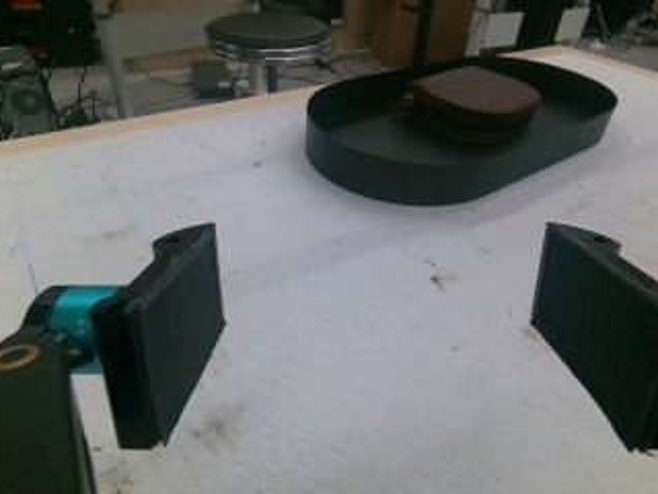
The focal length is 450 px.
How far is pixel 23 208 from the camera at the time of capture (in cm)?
26.4

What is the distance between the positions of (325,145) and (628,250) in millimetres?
194

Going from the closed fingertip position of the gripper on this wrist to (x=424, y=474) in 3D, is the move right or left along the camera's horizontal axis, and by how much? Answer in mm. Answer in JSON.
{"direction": "right", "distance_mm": 21}

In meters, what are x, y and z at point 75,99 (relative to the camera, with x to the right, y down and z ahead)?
(-1.073, -0.622, 1.902)

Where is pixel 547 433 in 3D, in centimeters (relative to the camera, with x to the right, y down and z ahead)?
(8.3, 7.0, 16.6)

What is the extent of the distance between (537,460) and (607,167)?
26.8cm

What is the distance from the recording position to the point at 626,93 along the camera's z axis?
1.565ft

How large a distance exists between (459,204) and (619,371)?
0.716ft

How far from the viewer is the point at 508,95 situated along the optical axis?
1.203 ft

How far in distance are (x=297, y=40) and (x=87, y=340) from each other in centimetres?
107.4

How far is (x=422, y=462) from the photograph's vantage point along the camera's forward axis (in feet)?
0.511

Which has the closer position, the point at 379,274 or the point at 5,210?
the point at 379,274

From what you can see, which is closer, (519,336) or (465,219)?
(519,336)

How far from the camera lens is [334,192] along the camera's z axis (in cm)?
29.1

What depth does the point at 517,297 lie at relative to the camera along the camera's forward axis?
0.222m

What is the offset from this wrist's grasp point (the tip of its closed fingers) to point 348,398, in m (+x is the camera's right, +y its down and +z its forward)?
(-0.005, 0.052, 0.061)

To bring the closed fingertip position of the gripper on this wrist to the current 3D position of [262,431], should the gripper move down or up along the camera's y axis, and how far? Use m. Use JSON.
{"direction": "down", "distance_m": 0.060}

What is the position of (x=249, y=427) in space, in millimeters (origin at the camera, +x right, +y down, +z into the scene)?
(-29, 66, 163)

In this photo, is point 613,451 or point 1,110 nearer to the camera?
point 613,451

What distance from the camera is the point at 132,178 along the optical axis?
29.6 cm

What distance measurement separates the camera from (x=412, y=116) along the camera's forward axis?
1.282ft

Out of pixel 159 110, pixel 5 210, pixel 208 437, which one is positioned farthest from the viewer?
pixel 159 110

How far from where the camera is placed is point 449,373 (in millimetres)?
185

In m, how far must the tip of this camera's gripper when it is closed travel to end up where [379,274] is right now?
0.119

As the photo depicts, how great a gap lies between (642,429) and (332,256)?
17.9 cm

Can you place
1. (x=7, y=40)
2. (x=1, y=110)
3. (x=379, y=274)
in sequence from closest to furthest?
(x=379, y=274) < (x=1, y=110) < (x=7, y=40)

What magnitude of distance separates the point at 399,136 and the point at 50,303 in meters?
0.317
